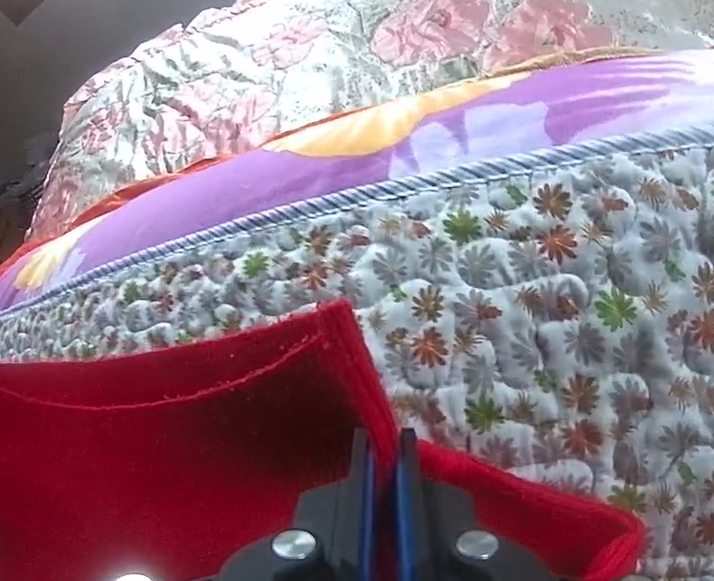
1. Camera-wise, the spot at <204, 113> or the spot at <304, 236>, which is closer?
the spot at <304, 236>
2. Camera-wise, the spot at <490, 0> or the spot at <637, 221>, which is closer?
the spot at <637, 221>
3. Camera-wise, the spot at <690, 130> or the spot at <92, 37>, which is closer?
the spot at <690, 130>
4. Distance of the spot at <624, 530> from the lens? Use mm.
142mm
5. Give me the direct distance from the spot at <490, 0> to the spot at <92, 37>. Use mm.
1654mm
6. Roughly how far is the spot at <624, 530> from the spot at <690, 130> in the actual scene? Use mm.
143mm
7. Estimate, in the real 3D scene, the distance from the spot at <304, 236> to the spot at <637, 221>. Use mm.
139mm
